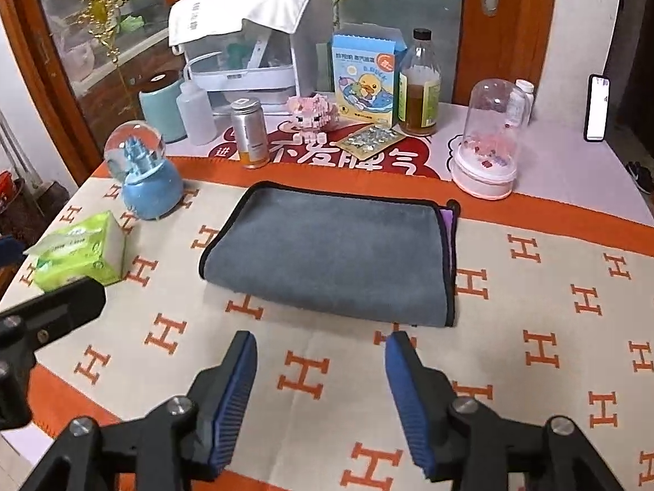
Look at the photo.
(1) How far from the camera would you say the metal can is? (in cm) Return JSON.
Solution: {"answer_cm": 50.1}
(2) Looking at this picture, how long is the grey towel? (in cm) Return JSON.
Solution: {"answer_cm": 30.4}
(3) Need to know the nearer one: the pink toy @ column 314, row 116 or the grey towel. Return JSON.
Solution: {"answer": "grey towel"}
